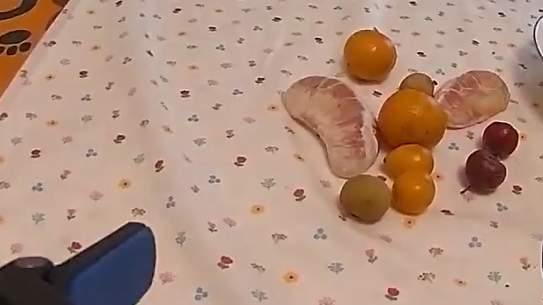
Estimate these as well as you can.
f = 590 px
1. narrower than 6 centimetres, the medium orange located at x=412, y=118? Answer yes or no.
Yes.
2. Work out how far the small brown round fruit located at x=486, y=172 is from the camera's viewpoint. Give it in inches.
Around 13.7 inches.
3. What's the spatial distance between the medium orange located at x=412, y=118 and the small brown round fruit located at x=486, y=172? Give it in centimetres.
Around 5.6 centimetres.
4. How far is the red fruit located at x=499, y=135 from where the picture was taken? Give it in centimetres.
Around 37.6 centimetres.
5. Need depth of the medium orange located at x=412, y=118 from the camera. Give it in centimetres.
Around 36.0 centimetres.
